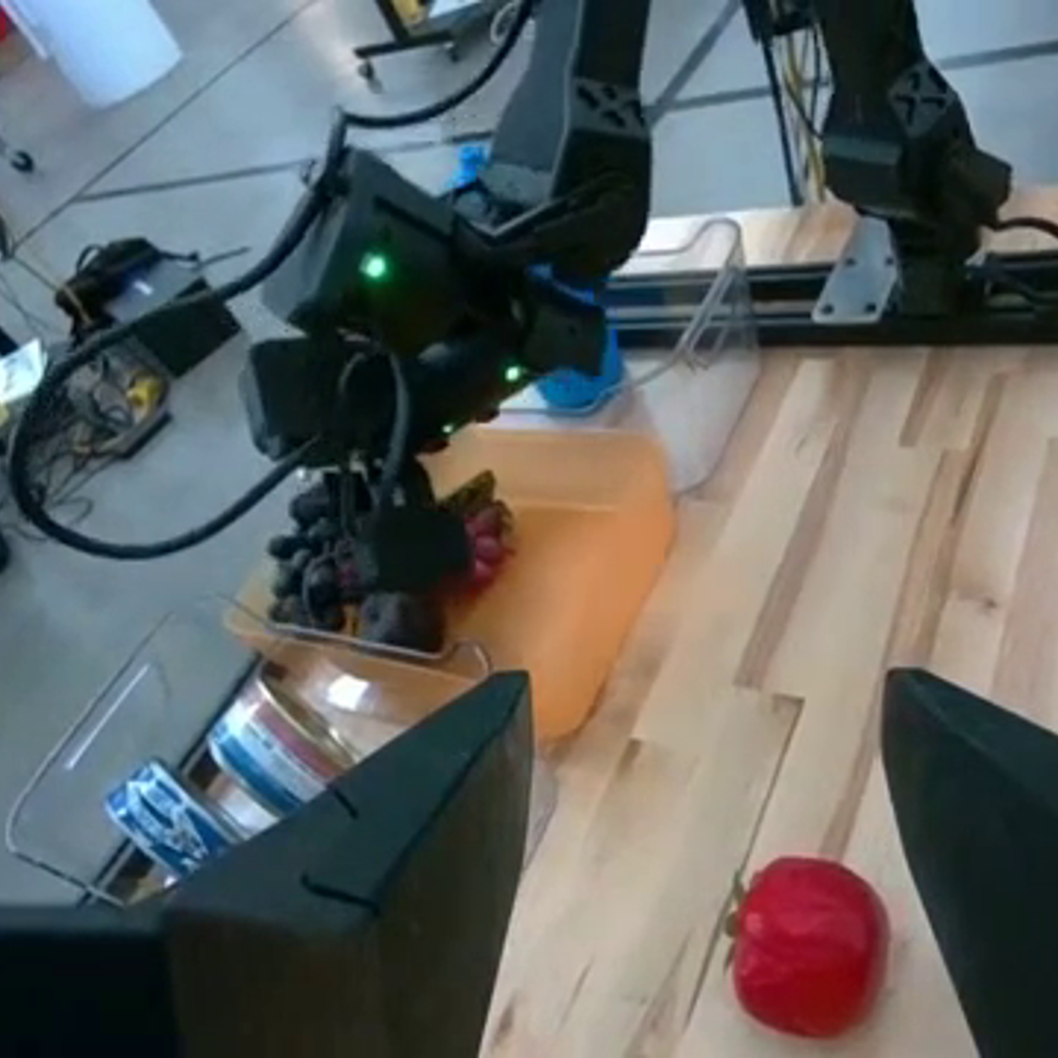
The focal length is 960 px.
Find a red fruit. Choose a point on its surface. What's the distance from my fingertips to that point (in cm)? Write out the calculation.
Where the fingertips would meet: pixel (713, 703), depth ≈ 11.0 cm
Red fruit: pixel (809, 915), depth ≈ 36.9 cm
Ahead = object depth - fingertip depth = 36.9 - 11.0 = 25.9 cm
Right of the fingertips ≈ 6.2 cm
Down from the fingertips ≈ 12.8 cm
Straight-line distance = √(ahead² + right² + down²) = √(25.9² + 6.2² + 12.8²) = 29.5 cm
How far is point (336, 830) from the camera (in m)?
0.07
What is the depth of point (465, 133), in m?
3.51
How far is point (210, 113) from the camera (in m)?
4.78
